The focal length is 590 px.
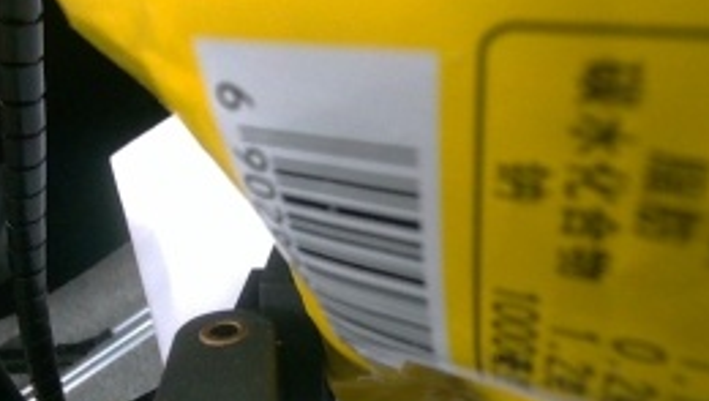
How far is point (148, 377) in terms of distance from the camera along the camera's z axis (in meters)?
1.191

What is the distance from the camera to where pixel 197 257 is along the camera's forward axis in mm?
295

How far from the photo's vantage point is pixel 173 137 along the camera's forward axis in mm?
381

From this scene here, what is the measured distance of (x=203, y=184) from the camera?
334 mm

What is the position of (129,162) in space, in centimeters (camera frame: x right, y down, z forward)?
(-14.1, -2.4, 38.2)

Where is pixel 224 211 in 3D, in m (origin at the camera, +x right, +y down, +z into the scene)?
(-0.066, 0.006, 0.310)

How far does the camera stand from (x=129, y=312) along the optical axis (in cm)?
131.6

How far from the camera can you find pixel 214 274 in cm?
28.3

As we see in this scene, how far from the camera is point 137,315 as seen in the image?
130.3 cm

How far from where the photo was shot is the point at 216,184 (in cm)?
32.9

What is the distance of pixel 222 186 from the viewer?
32.5 cm

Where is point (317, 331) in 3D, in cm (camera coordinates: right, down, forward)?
(-0.5, 1.9, 8.6)
